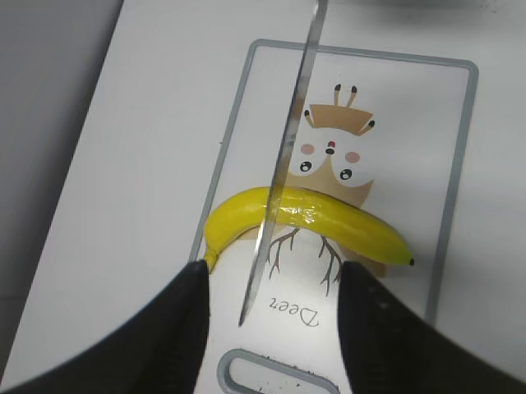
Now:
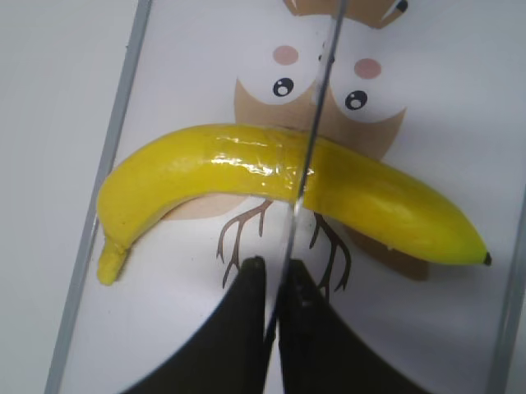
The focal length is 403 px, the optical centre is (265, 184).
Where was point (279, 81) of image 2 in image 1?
[303, 163]
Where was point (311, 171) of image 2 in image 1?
[316, 212]
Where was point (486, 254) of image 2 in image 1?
[411, 259]
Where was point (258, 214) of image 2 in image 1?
[290, 237]
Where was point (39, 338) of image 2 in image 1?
hidden
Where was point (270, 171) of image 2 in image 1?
[295, 211]
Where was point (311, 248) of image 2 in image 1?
[319, 258]
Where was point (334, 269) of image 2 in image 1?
[332, 270]
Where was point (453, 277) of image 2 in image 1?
[401, 276]
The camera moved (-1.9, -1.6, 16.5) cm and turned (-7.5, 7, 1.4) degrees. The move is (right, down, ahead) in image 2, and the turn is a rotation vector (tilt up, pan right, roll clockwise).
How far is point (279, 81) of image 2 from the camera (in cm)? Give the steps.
Match in image 1: (303, 163)
Lens distortion: small
With the camera's turn undone = (303, 163) rotated by (7.5, -7, -1.4) degrees = (253, 109)
Shift in y = 109 - 81 = 28 px
Pixels from centre = 109 - 184 = -75 px
Depth = (focal length × move down - pixels from centre × move ahead) / shift = (403 × (-1.6) - (-75) × 16.5) / 28 = (-644.8 - (-1237.5)) / 28 = 592.7 / 28 = 21.2 cm
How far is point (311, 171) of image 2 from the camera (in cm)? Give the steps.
Match in image 1: (316, 212)
Lens distortion: small
With the camera's turn undone = (316, 212) rotated by (7.5, -7, -1.4) degrees = (266, 158)
Shift in x = 266 - 311 = -45 px
Pixels from centre = 266 - 265 = 1 px
Depth = (focal length × move right - pixels from centre × move ahead) / shift = (403 × (-1.9) - 1 × 16.5) / (-45) = (-765.7 - 16.5) / (-45) = -782.2 / (-45) = 17.4 cm
